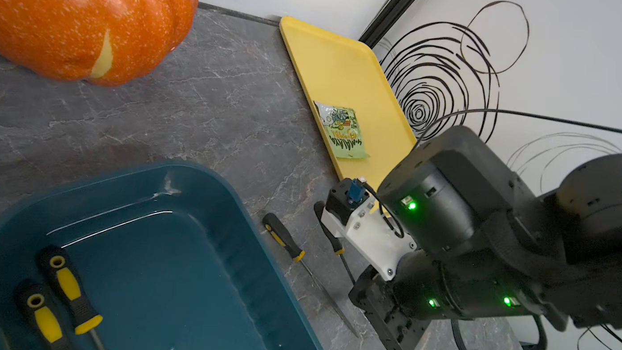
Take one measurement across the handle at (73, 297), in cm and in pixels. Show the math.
Real size ≈ 6.6 cm
Edge pixels: (45, 247), (91, 328)
Size in pixels = √((91 - 45)² + (328 - 247)²) = 93 px
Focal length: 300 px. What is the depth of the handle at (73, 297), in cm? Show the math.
Distance = focal length · real size / size in pixels = 300 · 6.6 / 93 = 21.3 cm
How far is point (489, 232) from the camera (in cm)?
17.1
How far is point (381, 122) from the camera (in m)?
0.594
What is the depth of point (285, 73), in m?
0.493
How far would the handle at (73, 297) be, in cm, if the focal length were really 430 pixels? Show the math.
Distance = focal length · real size / size in pixels = 430 · 6.6 / 93 = 30.5 cm
